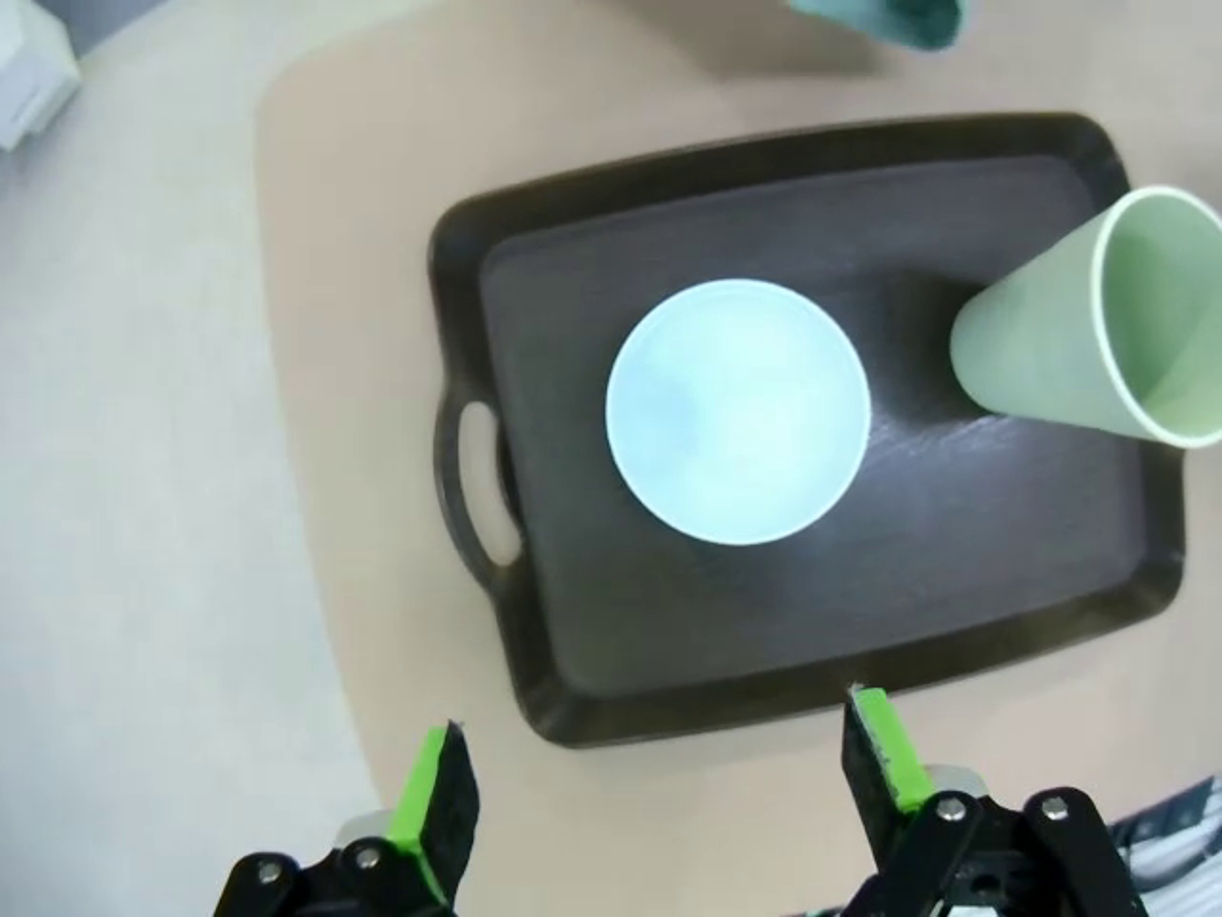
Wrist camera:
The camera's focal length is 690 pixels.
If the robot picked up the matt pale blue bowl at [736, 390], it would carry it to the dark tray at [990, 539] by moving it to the right in the frame.
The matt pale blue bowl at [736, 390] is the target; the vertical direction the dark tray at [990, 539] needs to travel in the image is up.
